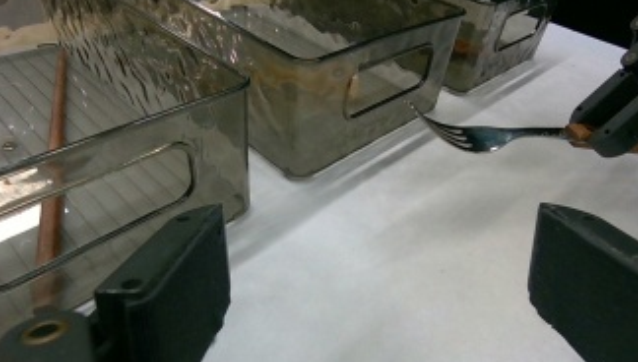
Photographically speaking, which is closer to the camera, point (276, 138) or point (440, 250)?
point (440, 250)

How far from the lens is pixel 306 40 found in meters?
0.415

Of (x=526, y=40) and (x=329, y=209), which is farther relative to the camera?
(x=526, y=40)

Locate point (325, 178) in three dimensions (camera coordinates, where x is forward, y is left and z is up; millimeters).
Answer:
(262, -5, 2)

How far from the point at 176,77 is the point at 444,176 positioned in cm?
16.9

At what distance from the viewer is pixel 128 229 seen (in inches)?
6.88

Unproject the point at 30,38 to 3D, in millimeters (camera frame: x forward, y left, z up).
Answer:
(353, 225, 112)

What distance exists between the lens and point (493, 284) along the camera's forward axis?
207mm

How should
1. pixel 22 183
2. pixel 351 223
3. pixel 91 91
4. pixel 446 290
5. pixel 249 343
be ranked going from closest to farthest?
pixel 22 183 → pixel 249 343 → pixel 446 290 → pixel 351 223 → pixel 91 91

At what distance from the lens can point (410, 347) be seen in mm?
177

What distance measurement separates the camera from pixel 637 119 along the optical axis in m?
0.216

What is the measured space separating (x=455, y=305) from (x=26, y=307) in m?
0.176

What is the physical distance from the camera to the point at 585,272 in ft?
0.248

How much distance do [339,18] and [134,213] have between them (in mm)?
267

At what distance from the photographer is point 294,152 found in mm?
244

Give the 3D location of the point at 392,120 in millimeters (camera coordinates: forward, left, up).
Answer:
(294, -51, 41)

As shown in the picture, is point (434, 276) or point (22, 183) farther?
point (434, 276)

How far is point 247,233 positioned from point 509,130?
151mm

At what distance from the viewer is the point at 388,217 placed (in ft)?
0.783

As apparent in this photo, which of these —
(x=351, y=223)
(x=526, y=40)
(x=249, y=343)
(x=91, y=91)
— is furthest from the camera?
(x=526, y=40)

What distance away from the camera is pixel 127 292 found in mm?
65

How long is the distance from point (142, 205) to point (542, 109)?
1.063 ft

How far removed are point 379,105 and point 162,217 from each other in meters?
0.149
